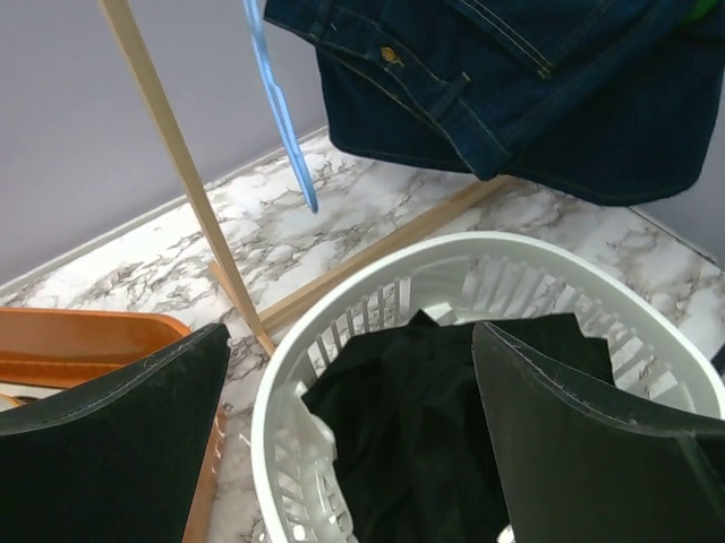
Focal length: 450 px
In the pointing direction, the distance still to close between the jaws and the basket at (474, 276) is 26 centimetres.
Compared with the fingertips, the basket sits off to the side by 14 centimetres to the right.
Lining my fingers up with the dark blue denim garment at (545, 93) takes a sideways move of 17 centimetres to the right.
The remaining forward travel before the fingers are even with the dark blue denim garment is 31 centimetres.
